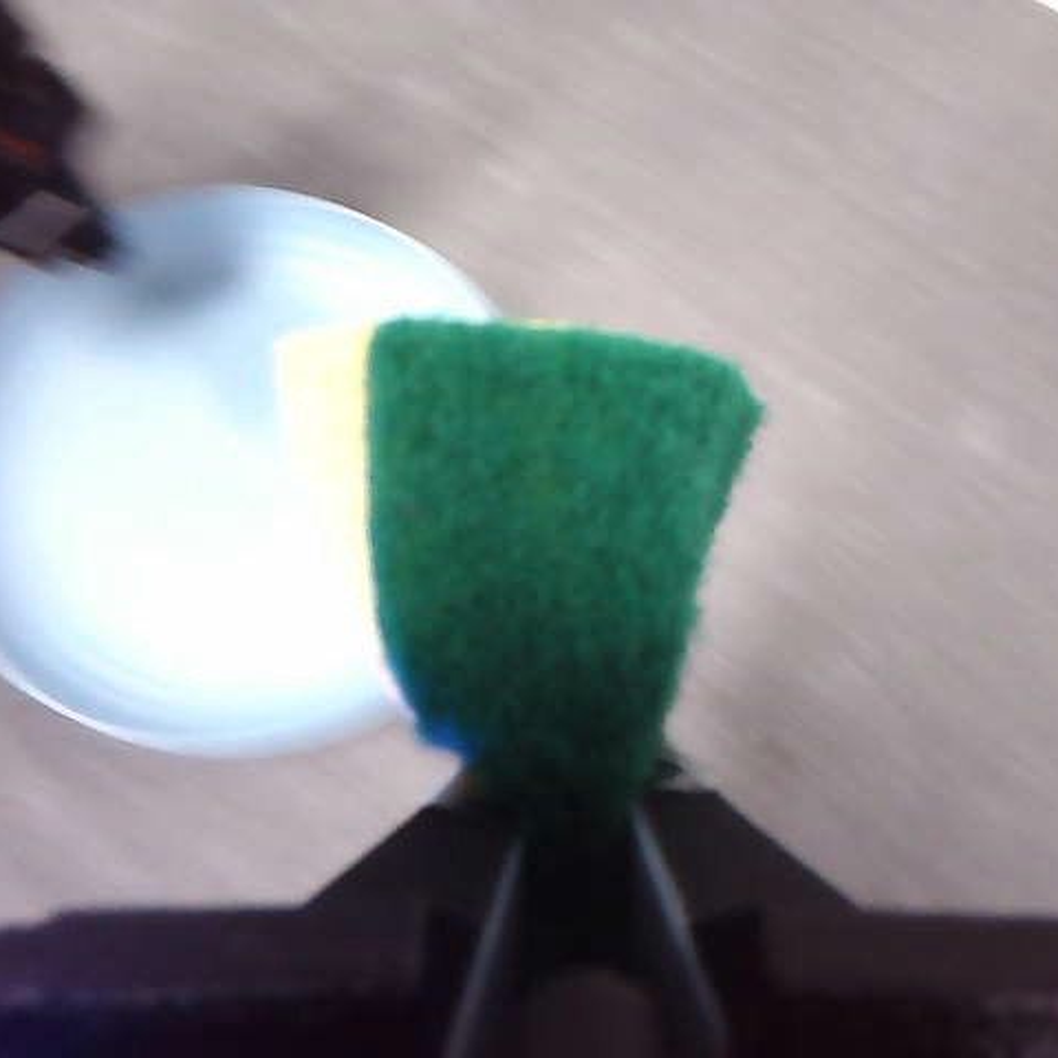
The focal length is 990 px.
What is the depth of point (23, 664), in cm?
31.4
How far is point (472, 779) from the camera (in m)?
0.100
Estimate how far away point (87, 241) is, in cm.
34.6
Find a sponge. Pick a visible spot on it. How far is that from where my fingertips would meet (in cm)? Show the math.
Where the fingertips would meet: at (572, 717), depth ≈ 13.4 cm
Sponge: at (552, 463), depth ≈ 9.7 cm
Forward = object depth - fingertip depth = 9.7 - 13.4 = -3.7 cm
Right of the fingertips ≈ -0.2 cm
Down from the fingertips ≈ -3.2 cm
Distance = √(forward² + right² + down²) = √((-3.7)² + (-0.2)² + (-3.2)²) = 4.9 cm
